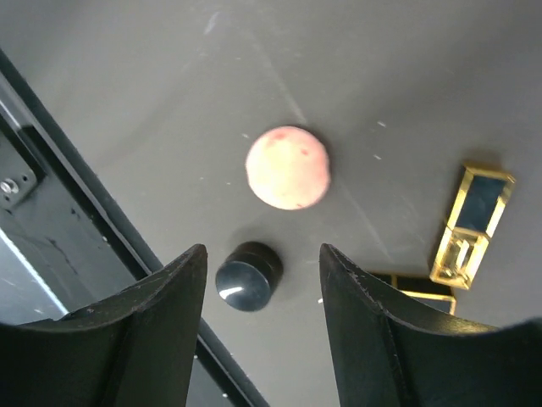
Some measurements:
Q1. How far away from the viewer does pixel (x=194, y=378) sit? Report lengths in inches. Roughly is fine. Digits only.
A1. 14

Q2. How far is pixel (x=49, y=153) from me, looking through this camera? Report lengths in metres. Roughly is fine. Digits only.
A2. 0.30

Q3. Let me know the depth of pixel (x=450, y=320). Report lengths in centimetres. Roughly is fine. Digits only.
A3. 7

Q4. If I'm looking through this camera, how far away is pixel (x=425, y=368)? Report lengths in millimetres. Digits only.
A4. 53

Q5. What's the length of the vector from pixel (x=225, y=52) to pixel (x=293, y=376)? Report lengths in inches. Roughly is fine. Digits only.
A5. 11

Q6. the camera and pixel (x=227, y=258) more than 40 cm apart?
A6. no

